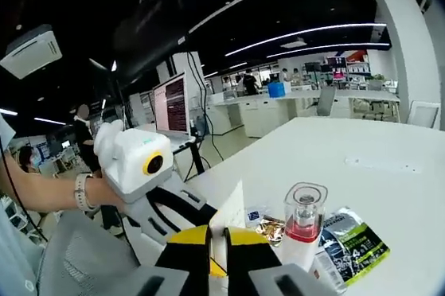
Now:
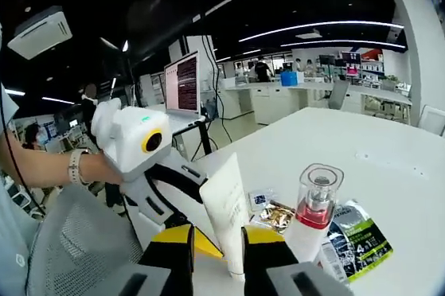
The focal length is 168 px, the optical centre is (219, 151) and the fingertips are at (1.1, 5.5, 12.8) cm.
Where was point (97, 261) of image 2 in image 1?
[100, 284]
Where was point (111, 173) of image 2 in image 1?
[113, 195]
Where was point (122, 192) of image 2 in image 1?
[124, 213]
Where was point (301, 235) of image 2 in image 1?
[291, 250]
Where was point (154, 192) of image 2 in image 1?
[157, 213]
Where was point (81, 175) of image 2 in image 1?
[87, 199]
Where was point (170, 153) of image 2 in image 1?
[171, 177]
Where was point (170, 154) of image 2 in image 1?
[171, 178]
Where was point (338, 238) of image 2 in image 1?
[333, 245]
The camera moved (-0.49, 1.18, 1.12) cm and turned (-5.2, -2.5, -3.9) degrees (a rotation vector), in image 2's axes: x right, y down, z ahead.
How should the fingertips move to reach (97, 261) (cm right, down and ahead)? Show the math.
Same point in image 1: (100, 284)
Lens distortion: too large to triangulate
Estimated depth ≈ 17.1 cm
Right of the camera ≈ -19.7 cm
Down from the camera ≈ 17.7 cm
From the fingertips = (right, down, depth) − fingertips = (-19.7, 17.7, 17.1) − (1.1, 5.5, 12.8) = (-20.8, 12.2, 4.3) cm
Is that point where the fingertips would close? no
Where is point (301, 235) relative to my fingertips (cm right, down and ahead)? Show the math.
Same point in image 1: (291, 250)
Lens distortion: too large to triangulate
Estimated depth ≈ 14.0 cm
Right of the camera ≈ 8.3 cm
Down from the camera ≈ 8.6 cm
From the fingertips = (right, down, depth) − fingertips = (8.3, 8.6, 14.0) − (1.1, 5.5, 12.8) = (7.2, 3.1, 1.2) cm
Is that point where the fingertips would close? no
